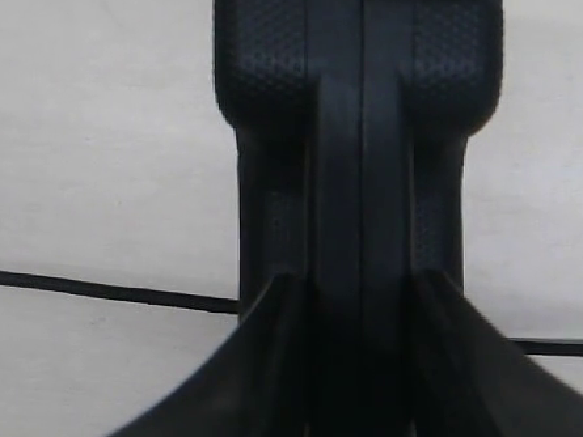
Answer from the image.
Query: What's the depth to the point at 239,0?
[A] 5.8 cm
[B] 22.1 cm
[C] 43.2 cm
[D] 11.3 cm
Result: [D] 11.3 cm
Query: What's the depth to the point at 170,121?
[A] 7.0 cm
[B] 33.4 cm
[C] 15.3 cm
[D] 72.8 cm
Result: [B] 33.4 cm
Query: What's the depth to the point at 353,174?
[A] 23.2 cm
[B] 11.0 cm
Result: [B] 11.0 cm
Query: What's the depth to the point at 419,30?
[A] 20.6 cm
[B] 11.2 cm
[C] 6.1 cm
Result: [B] 11.2 cm
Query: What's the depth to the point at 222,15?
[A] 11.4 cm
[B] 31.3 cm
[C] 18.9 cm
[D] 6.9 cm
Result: [A] 11.4 cm
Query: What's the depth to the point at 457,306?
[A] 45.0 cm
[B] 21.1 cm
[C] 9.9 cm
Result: [C] 9.9 cm
